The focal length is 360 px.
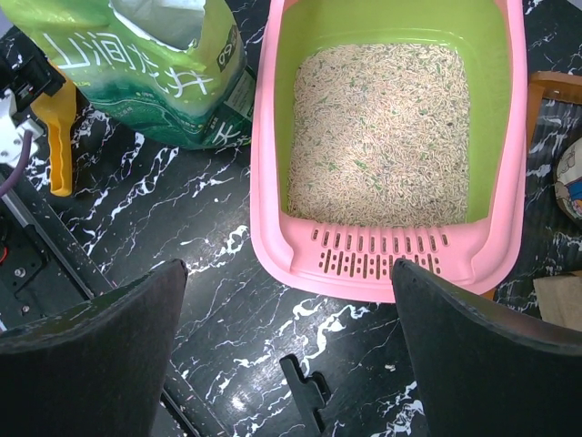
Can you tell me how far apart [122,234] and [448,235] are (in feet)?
1.426

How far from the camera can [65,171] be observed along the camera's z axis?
1.694 feet

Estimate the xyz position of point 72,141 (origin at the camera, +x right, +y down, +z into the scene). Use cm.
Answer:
(-34.4, -12.5, 54.6)

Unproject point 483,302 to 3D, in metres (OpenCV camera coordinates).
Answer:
(0.051, 0.022, 0.096)

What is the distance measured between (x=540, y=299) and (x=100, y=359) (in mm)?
449

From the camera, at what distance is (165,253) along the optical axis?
0.500 meters

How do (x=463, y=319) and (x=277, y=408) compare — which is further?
(x=277, y=408)

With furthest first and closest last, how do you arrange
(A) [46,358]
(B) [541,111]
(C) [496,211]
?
(B) [541,111]
(C) [496,211]
(A) [46,358]

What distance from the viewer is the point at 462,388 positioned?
0.291 ft

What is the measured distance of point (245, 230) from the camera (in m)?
0.484

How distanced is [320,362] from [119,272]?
0.309 metres

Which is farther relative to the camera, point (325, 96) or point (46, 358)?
point (325, 96)

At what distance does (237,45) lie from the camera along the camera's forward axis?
13.25 inches

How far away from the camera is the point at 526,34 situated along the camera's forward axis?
0.454 meters

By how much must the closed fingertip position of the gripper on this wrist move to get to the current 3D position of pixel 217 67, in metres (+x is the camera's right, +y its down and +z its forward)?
(-0.066, -0.156, 0.164)

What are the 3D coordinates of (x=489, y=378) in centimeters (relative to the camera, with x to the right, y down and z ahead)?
(4.2, 3.4, 7.7)

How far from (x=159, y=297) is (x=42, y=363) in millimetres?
55

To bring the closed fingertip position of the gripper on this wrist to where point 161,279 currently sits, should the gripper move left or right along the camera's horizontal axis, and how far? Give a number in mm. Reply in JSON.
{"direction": "left", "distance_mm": 43}

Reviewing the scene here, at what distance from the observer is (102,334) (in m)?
0.083

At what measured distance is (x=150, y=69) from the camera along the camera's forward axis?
325 millimetres

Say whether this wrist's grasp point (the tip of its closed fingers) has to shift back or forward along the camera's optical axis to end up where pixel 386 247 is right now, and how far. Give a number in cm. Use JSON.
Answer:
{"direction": "forward", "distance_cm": 22.0}

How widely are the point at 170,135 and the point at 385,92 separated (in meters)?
0.283

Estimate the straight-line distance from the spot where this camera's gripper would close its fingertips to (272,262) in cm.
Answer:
23.6

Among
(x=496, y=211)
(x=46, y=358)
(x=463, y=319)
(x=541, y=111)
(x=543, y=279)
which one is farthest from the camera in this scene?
(x=541, y=111)

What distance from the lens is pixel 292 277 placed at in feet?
1.230

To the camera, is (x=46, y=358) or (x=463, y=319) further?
(x=463, y=319)

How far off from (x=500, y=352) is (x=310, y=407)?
1.375 feet
